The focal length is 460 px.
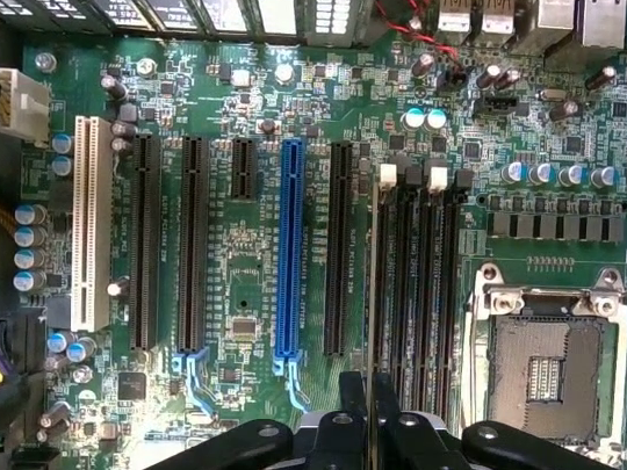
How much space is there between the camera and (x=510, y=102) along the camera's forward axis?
19.0cm

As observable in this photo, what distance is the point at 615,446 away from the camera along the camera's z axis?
7.82 inches

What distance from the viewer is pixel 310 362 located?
0.200 meters

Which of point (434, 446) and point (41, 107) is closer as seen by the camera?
point (434, 446)

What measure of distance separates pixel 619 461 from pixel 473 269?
11.1 centimetres

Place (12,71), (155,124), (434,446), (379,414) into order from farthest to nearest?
(155,124) > (12,71) > (379,414) > (434,446)

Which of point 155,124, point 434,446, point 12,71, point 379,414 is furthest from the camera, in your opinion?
point 155,124

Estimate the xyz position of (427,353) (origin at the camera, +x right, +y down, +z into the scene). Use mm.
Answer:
(50, 52, 196)

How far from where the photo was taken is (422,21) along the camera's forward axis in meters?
0.190

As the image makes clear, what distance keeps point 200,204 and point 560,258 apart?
15.9 cm

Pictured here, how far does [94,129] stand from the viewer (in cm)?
18.4

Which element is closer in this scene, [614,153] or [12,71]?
[12,71]

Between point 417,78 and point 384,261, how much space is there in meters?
0.081

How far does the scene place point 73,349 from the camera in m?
0.190

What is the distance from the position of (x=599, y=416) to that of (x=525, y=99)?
14.7 centimetres

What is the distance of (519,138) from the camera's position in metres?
0.199

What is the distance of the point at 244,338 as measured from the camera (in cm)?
19.9

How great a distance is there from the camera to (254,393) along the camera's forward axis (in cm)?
19.9

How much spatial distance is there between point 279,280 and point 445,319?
2.91 inches

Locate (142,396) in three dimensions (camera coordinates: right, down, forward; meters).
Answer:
(-0.074, 0.070, 0.198)

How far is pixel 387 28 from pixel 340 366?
5.77 inches

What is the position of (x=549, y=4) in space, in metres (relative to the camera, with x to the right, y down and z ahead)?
(0.089, -0.087, 0.170)

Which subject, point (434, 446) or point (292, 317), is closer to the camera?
point (434, 446)
